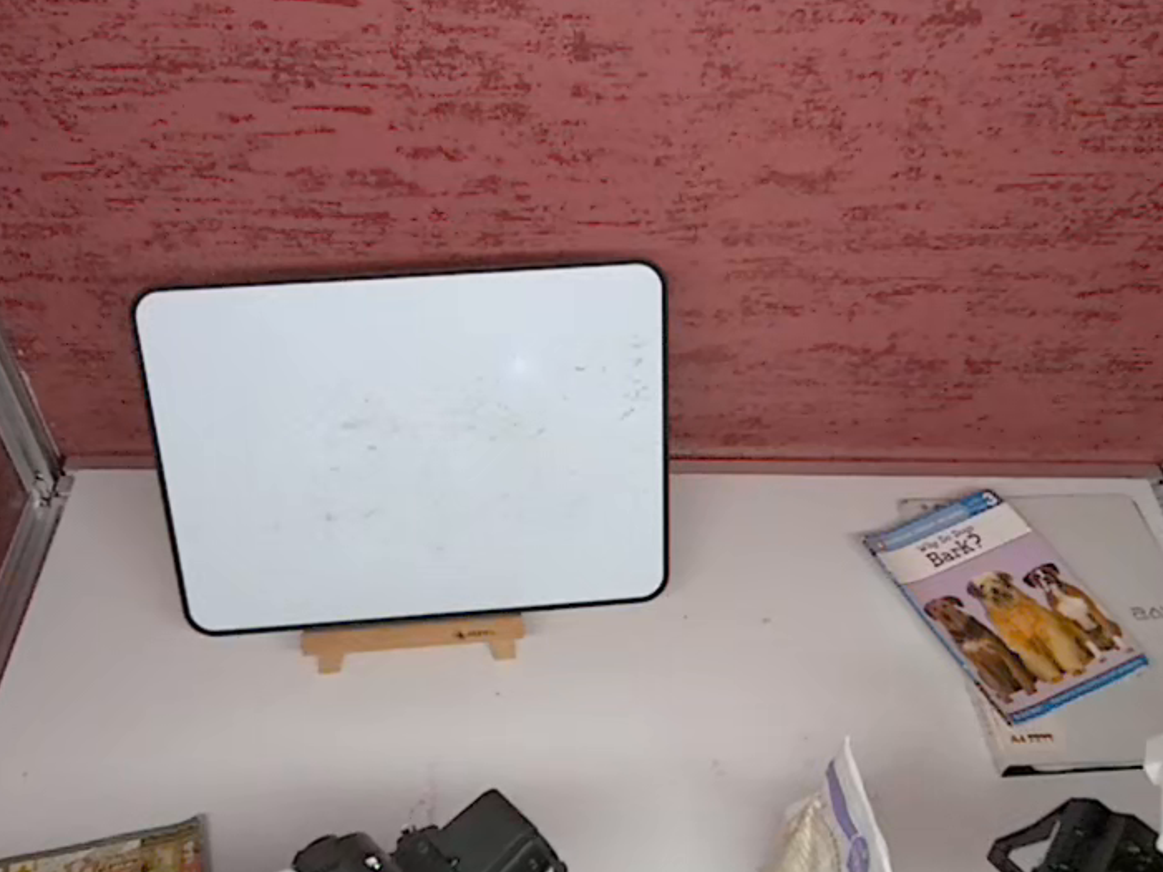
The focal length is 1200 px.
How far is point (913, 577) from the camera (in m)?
1.118
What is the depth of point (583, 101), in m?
0.961
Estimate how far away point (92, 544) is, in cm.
118.5
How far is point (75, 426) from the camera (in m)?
1.239
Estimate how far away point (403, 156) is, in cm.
100.0
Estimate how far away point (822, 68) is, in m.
0.942
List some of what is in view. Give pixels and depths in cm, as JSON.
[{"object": "small wooden easel", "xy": [503, 635], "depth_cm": 106.9}, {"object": "white dry-erase board", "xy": [357, 450], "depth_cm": 97.5}, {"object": "dog picture book", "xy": [1036, 645], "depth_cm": 106.4}]
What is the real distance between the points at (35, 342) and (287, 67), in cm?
40.4
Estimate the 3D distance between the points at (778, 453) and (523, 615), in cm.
36.9
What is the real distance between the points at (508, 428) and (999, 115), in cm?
46.9
